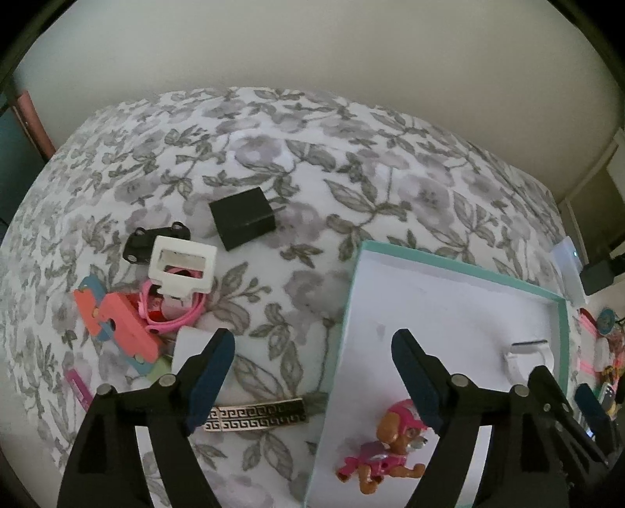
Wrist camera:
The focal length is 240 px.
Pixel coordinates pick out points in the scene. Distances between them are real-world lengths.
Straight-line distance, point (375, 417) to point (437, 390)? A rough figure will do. I get 12 cm.
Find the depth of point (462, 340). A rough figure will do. I'd estimate 18 cm.
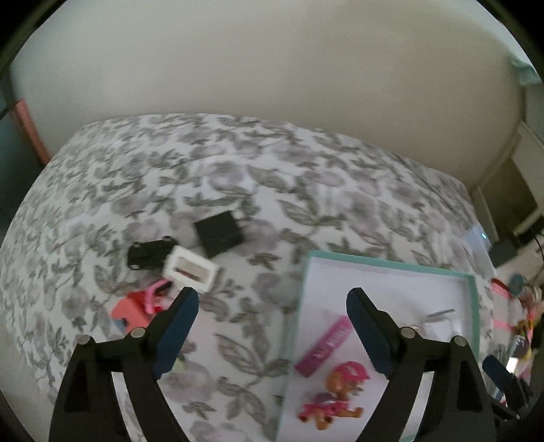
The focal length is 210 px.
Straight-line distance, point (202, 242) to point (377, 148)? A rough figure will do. I get 39 cm.
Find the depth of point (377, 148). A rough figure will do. I'd estimate 38 cm.
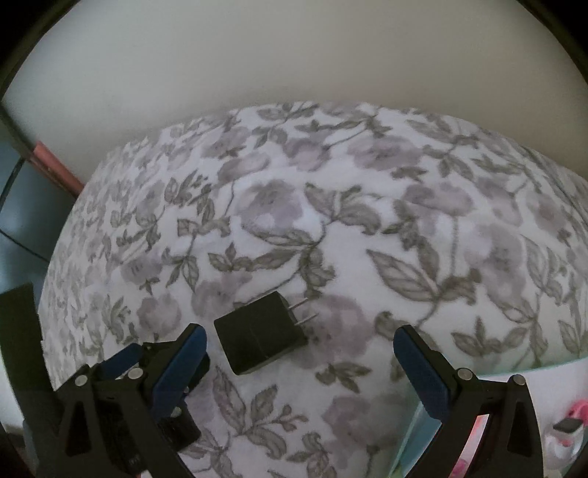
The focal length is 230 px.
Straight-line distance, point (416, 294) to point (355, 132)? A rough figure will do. I get 18 cm.
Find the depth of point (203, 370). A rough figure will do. I'd estimate 13 cm.
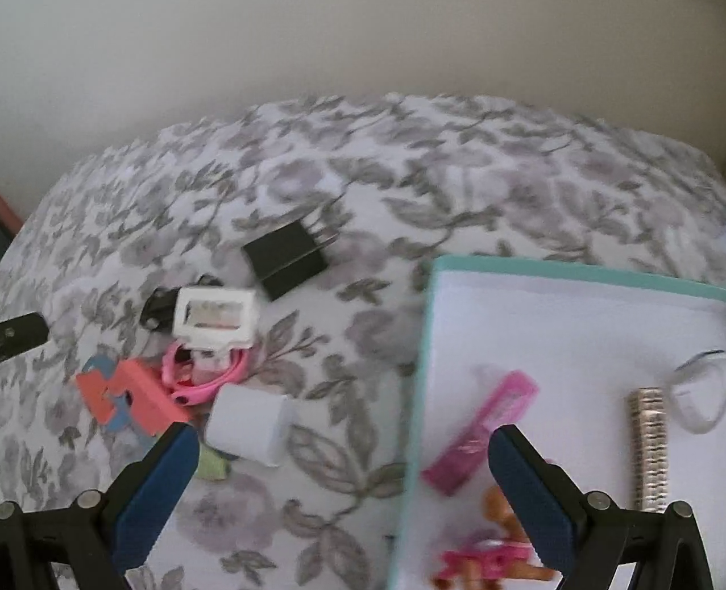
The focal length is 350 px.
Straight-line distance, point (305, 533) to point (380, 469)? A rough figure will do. I get 6 cm.
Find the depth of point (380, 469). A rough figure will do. I'd estimate 18 cm.
